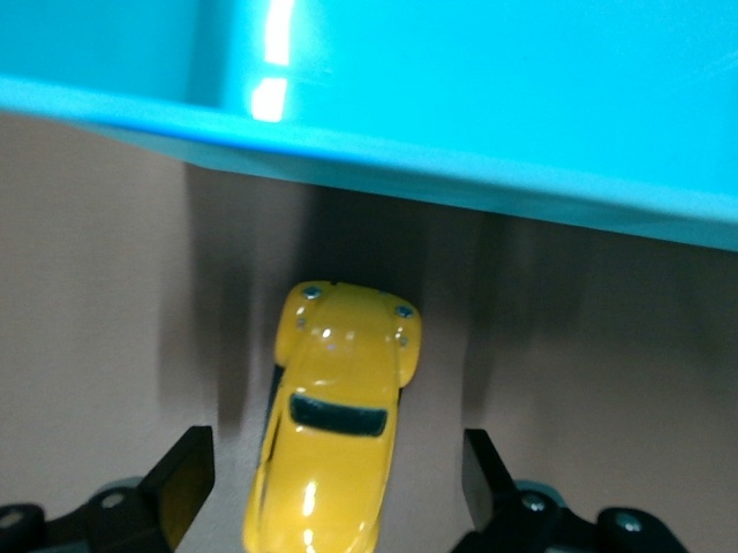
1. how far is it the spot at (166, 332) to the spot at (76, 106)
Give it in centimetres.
about 10.5 cm
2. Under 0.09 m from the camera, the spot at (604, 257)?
no
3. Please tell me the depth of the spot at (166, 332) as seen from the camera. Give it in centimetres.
about 15.9 cm
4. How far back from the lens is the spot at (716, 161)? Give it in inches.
about 6.7 in
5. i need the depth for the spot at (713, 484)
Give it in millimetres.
about 176 mm
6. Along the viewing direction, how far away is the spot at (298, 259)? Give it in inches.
about 6.3 in
